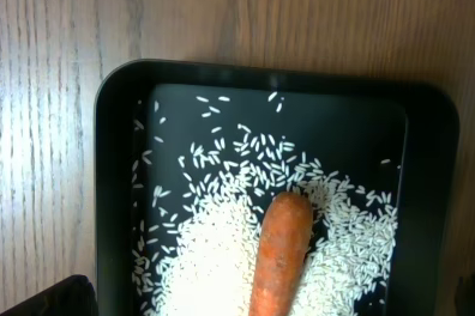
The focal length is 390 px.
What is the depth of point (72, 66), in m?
0.21
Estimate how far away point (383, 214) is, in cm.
25.3
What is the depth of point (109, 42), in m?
0.21
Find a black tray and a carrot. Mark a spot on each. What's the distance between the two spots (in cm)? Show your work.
Black tray: at (430, 115), depth ~ 22.6 cm
Carrot: at (288, 220), depth ~ 21.9 cm
Gap in the image plane ~ 10.2 cm
Depth gap = 22.6 - 21.9 = 0.7 cm
Distance = sqrt(gap in the image plane**2 + depth gap**2) = sqrt(10.2**2 + 0.7**2) = 10.2 cm
